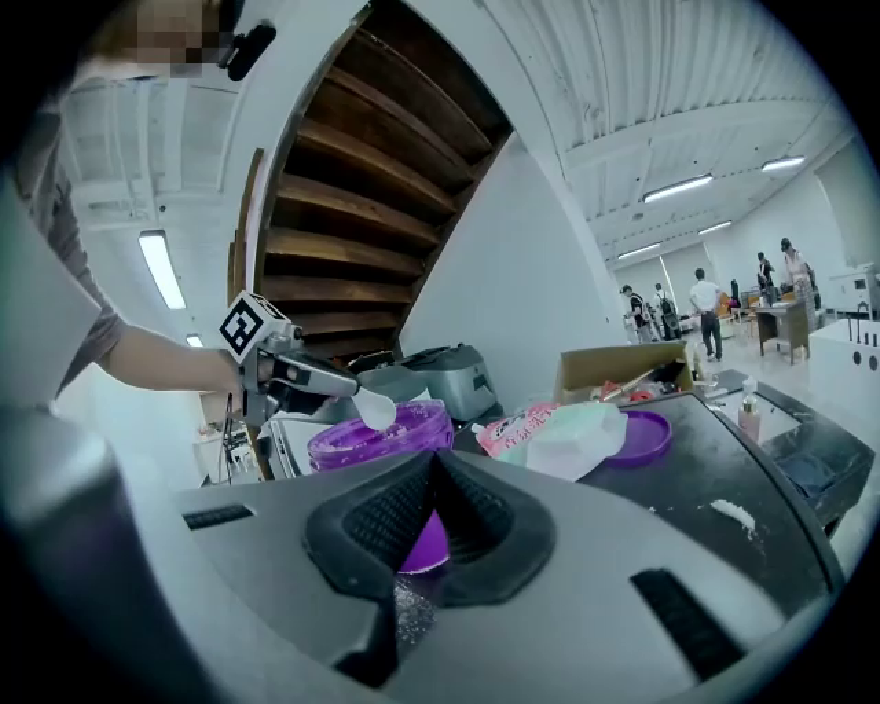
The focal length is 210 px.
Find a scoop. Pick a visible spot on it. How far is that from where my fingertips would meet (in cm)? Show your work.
Where the fingertips would meet: at (430, 446), depth ≈ 10.7 cm
Scoop: at (374, 406), depth ≈ 25.4 cm
Forward = object depth − fingertip depth = 25.4 − 10.7 = 14.7 cm
Right of the fingertips ≈ -8.2 cm
Down from the fingertips ≈ 2.0 cm
Total distance = √(forward² + right² + down²) = √(14.7² + (-8.2)² + 2.0²) = 17.0 cm
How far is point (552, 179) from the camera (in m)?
1.154
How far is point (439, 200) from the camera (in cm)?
124.8
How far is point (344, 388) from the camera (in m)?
0.237
